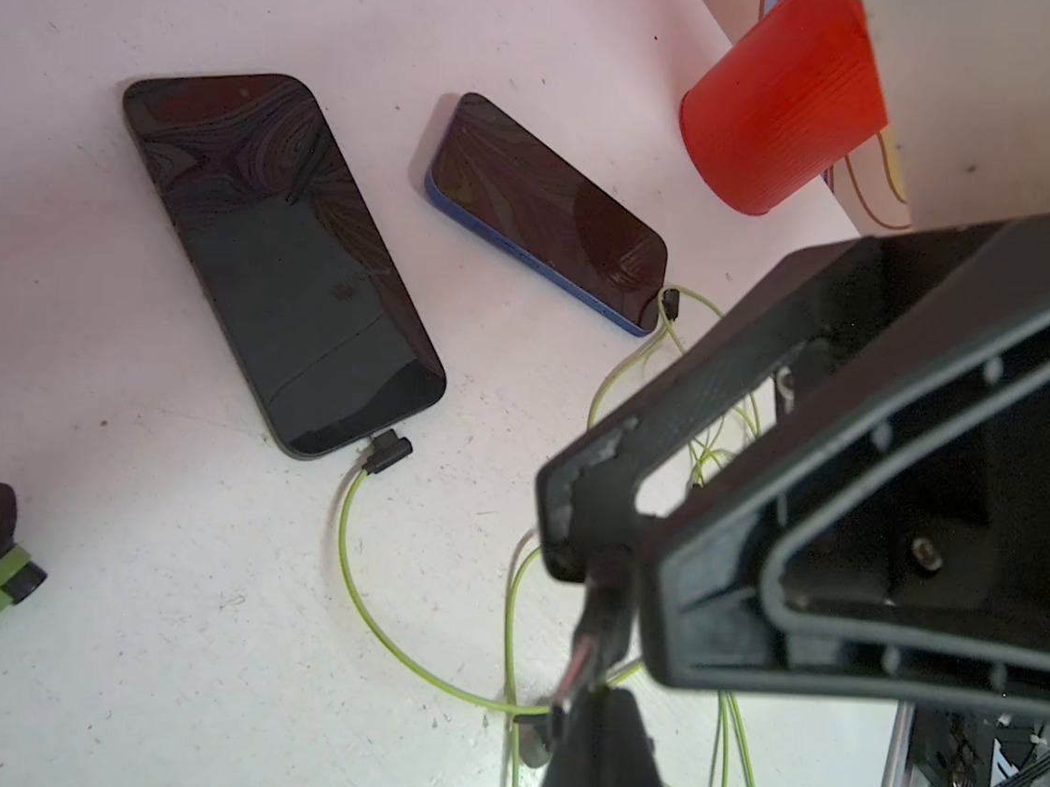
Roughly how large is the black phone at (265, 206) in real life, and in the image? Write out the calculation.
Actual span ≈ 14.9 cm
Edges: (204, 77), (373, 432)
Apparent span = √((373 − 204)² + (432 − 77)²) = 393 px
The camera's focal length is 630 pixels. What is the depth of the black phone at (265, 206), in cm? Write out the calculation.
Depth = focal length × actual span / apparent span = 630 × 14.9 / 393 = 23.9 cm
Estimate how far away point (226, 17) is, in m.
0.270
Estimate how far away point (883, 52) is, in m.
0.117
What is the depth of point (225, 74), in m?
0.262
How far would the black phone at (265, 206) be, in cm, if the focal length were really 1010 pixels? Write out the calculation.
Depth = focal length × actual span / apparent span = 1010 × 14.9 / 393 = 38.3 cm
